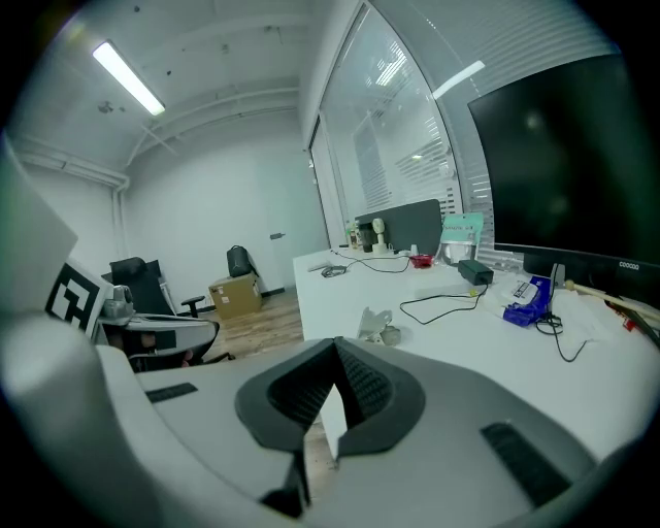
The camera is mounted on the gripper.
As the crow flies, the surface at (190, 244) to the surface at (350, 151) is 282.9 cm.
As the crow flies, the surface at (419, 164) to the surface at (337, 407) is 86.0 cm.
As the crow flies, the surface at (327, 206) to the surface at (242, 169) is 155.4 cm.
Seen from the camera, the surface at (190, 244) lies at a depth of 212.1 cm.
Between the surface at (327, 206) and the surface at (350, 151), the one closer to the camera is the surface at (350, 151).
